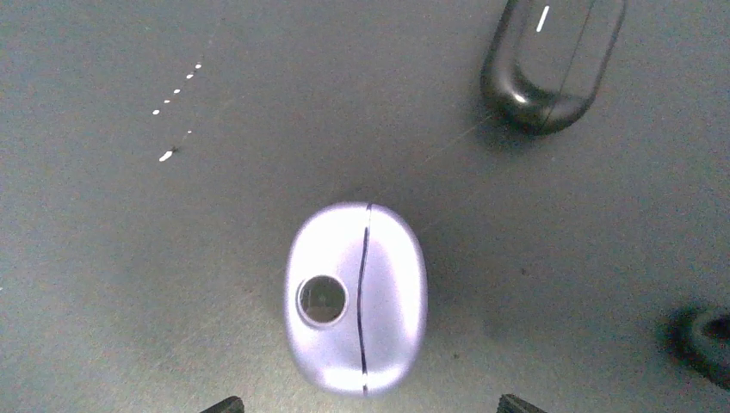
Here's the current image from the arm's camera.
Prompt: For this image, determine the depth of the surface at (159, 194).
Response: Around 6.1 in

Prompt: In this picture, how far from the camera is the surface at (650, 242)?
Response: Around 5.2 in

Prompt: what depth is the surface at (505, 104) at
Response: Around 5.1 in

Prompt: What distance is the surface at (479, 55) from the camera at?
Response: Around 5.8 in

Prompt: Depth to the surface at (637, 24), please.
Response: Around 5.6 in

